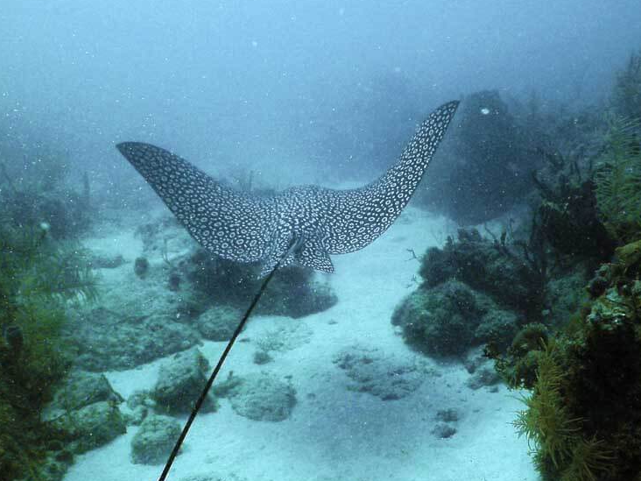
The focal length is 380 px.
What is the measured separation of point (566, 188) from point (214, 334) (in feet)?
21.0

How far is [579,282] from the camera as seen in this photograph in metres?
5.04

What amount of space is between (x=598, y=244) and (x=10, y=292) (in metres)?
8.14

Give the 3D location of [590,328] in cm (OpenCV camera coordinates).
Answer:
(177, 58, 248)

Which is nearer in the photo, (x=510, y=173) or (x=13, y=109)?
(x=510, y=173)

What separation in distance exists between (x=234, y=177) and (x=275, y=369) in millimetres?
13858

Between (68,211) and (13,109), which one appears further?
(13,109)

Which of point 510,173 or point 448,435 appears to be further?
point 510,173

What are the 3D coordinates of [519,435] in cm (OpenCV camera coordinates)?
(179, 175, 338)

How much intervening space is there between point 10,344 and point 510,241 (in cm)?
909

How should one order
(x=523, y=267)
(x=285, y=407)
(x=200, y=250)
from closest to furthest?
(x=285, y=407) < (x=523, y=267) < (x=200, y=250)

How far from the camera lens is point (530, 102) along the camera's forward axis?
16662 mm

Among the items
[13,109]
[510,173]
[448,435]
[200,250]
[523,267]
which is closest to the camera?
[448,435]

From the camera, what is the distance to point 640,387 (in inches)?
90.2

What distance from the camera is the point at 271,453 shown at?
14.4 ft

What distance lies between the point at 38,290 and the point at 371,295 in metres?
6.02

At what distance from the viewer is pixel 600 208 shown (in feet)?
15.9

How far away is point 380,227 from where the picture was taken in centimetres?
563

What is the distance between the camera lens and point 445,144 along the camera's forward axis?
15642 mm

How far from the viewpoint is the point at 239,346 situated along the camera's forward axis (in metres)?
6.70

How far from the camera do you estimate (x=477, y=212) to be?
12.3 m

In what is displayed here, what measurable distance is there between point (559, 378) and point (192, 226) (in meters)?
4.49

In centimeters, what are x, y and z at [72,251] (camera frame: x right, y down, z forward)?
(-616, 27, 943)
